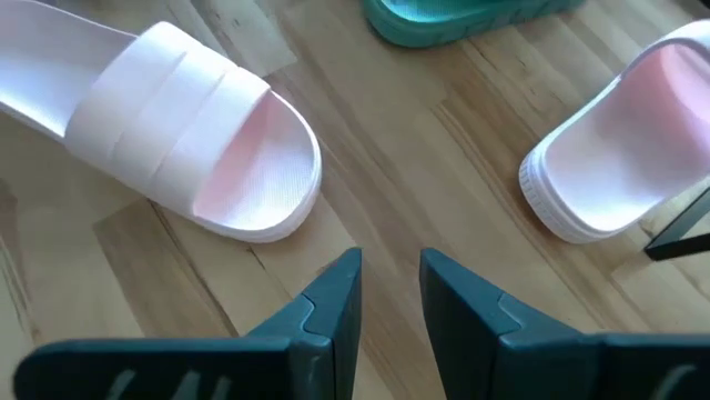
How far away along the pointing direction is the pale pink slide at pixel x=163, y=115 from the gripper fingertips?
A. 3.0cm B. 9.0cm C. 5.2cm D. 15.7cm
B. 9.0cm
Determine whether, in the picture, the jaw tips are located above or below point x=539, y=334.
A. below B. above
B. above
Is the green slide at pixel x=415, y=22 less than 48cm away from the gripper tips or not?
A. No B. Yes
B. Yes
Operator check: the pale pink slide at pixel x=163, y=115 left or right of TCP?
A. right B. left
B. left
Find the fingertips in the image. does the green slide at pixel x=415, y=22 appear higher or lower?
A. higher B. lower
A. higher
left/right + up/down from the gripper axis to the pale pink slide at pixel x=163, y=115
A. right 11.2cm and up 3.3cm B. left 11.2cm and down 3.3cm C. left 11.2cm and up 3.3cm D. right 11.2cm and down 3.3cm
C. left 11.2cm and up 3.3cm
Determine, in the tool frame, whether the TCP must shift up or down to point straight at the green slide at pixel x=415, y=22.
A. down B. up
B. up
